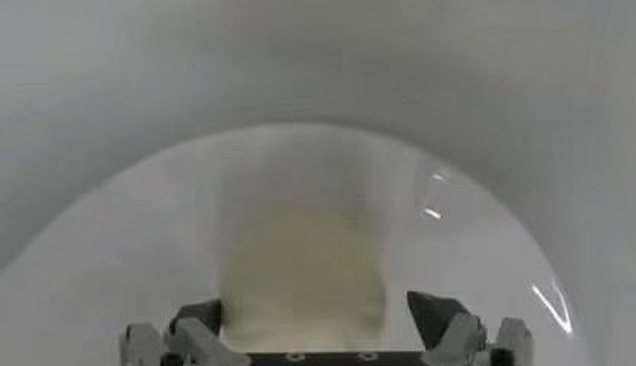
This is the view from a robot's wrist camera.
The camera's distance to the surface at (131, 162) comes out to 23 cm.
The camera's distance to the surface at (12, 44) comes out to 22 cm.
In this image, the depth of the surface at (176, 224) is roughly 21 cm.
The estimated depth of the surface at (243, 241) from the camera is 23 cm.
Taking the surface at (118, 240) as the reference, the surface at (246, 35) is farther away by 4 cm.
